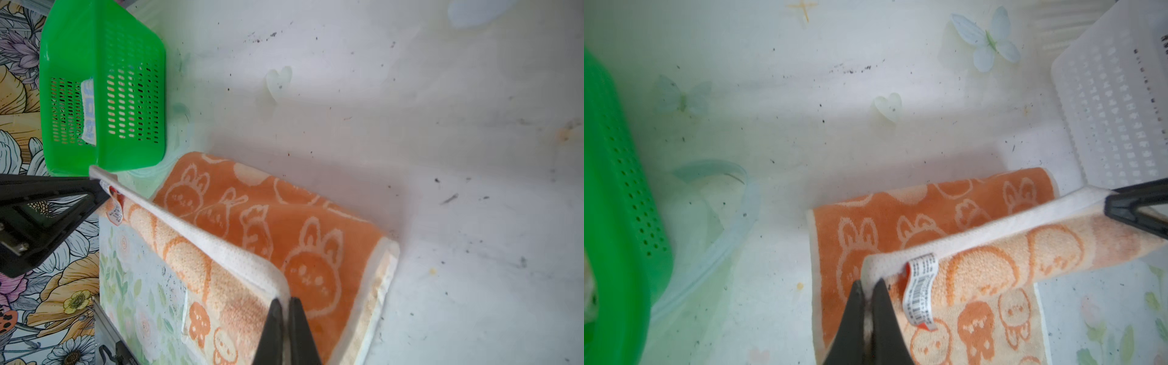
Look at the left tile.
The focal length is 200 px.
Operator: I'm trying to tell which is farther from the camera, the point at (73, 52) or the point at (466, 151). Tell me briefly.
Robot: The point at (73, 52), I'd say.
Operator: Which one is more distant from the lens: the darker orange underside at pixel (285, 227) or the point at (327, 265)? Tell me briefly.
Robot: The darker orange underside at pixel (285, 227) sits farther back.
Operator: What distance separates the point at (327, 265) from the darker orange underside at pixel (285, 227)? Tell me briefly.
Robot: About 1.7 inches, straight-line.
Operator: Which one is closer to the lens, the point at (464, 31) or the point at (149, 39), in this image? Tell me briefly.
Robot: Pretty sure it's the point at (464, 31).
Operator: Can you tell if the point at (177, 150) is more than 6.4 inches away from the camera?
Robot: Yes
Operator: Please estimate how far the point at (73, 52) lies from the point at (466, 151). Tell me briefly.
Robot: Somewhere around 26.5 inches.
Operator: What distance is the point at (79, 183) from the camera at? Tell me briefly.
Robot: Maybe 7.0 inches.
